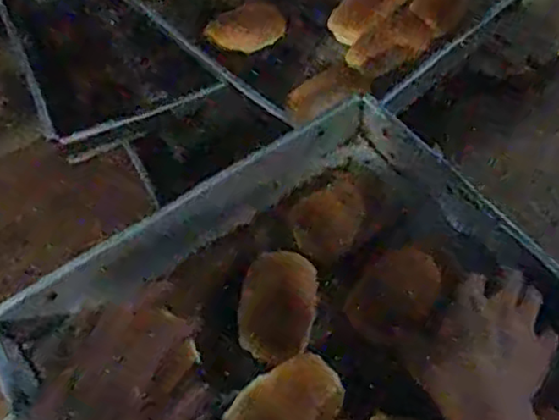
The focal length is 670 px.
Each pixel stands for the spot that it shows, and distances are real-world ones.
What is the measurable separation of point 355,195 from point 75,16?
54.3 centimetres

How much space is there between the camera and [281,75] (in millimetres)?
835

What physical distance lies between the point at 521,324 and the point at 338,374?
0.146m

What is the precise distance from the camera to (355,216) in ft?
2.002

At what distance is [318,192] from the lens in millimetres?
631

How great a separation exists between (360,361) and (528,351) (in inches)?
5.02

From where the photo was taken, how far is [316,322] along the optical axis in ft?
1.851

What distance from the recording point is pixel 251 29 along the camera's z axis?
88.4 cm

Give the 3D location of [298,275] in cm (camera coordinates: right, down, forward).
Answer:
(1.8, 5.7, 59.0)

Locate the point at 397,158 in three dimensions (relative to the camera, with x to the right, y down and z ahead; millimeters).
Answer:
(112, -49, 629)

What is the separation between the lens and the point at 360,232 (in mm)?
601

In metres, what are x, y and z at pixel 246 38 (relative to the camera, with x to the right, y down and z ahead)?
(-0.043, -0.226, 0.871)

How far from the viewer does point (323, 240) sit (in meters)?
0.604

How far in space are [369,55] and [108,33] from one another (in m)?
0.372

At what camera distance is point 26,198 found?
901 millimetres

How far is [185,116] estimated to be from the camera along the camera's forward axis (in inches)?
34.34
